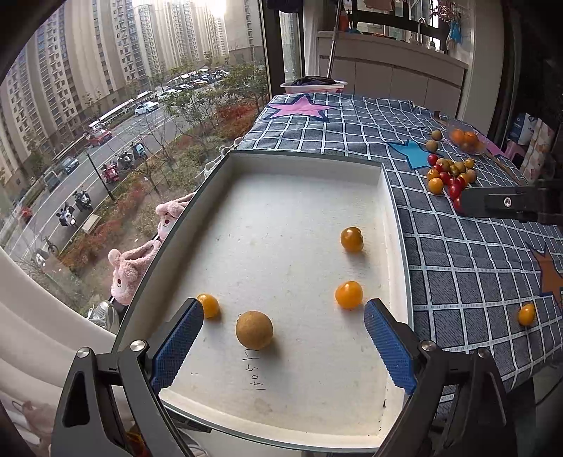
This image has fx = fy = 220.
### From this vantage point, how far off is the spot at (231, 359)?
about 141 millimetres

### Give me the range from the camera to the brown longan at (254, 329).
about 134 millimetres

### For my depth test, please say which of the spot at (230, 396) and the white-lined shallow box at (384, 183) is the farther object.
the white-lined shallow box at (384, 183)

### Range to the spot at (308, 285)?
about 178 millimetres

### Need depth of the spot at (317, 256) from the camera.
about 197 millimetres

